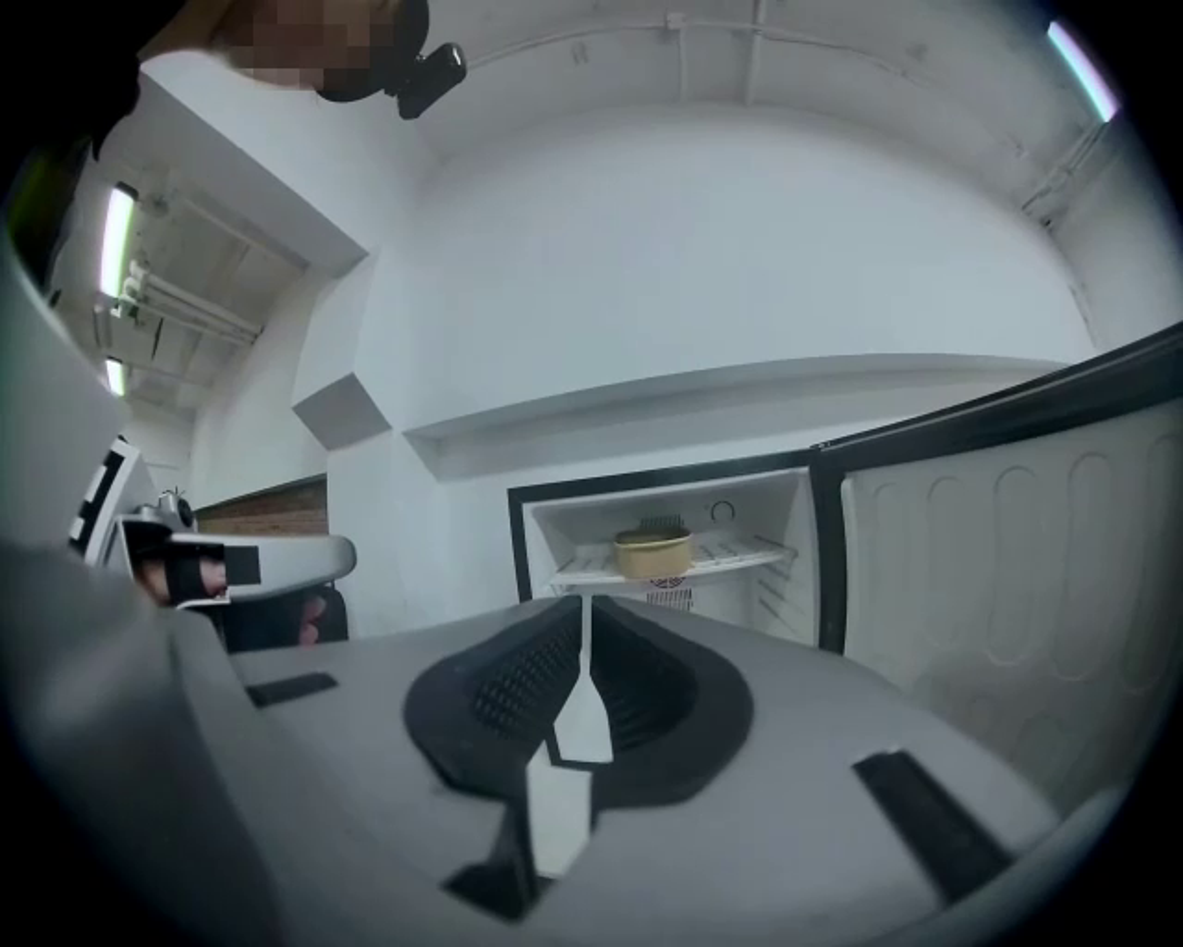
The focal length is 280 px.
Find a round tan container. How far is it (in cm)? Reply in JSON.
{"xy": [647, 553], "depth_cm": 35.9}
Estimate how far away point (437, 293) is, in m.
0.790
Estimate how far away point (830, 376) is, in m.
0.667
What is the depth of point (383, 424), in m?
0.722
